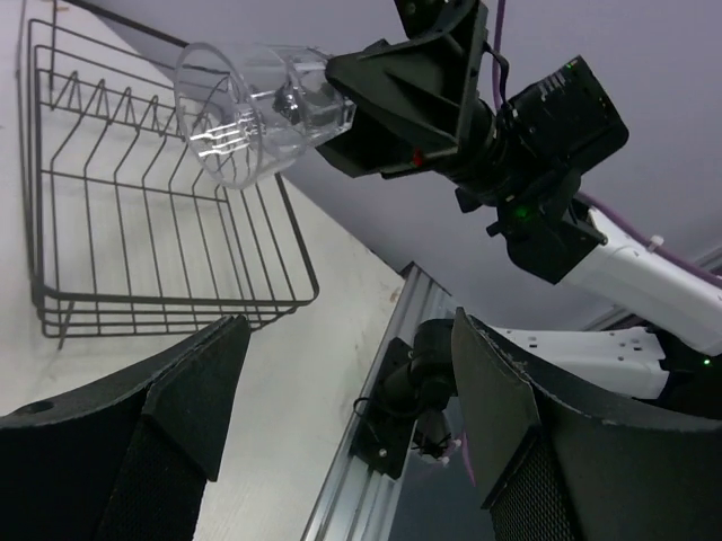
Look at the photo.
In this picture, how far from the camera is the spot at (270, 124)? Answer: 19.8 cm
Find the distance between the spot at (137, 325) and the camera. Answer: 44.1 cm
Camera-to-spot at (537, 112) range? Answer: 30.3 cm
